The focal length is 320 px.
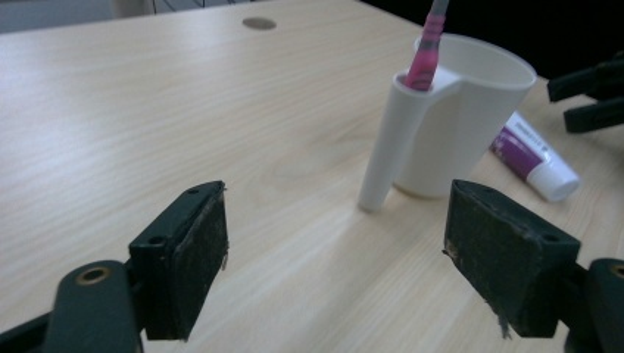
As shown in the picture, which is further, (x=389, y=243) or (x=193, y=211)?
(x=389, y=243)

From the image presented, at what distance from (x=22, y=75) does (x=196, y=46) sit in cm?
16.6

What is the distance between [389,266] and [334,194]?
2.54 inches

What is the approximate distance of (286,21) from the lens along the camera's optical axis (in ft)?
1.565

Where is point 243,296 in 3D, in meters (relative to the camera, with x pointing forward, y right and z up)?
(0.172, -0.037, -0.065)

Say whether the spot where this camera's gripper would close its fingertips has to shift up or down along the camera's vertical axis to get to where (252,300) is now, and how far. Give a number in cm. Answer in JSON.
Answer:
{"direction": "down", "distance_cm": 5.9}

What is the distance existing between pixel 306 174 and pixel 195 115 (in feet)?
0.381

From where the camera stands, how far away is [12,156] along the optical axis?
0.218 meters

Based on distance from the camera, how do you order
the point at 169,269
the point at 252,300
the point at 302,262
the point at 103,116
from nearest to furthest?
the point at 169,269, the point at 252,300, the point at 302,262, the point at 103,116

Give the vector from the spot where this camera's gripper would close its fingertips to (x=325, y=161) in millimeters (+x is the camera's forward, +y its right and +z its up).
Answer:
(148, 2, 20)

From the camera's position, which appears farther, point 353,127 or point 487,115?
point 353,127

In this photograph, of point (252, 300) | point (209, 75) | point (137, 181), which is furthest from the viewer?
point (209, 75)

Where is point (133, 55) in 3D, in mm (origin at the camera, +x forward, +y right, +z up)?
(341, -193, 131)

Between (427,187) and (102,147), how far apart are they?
0.243 m

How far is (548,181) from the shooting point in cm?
25.3

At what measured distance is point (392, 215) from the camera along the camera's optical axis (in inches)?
8.99

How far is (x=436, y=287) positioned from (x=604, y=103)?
22.4 cm

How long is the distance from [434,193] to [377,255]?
0.072 m

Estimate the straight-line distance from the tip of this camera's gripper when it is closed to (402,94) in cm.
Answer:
7.8

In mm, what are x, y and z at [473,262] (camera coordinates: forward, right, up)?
(86, 44, -23)

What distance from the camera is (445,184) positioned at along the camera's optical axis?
0.761 ft

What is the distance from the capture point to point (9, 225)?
0.182 metres

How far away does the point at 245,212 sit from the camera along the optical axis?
0.213 m

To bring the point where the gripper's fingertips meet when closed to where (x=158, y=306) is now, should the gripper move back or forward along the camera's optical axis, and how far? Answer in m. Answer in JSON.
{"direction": "back", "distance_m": 0.047}

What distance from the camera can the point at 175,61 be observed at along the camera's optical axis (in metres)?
0.346

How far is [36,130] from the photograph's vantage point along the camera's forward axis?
24.0 cm

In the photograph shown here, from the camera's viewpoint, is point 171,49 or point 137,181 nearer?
point 137,181
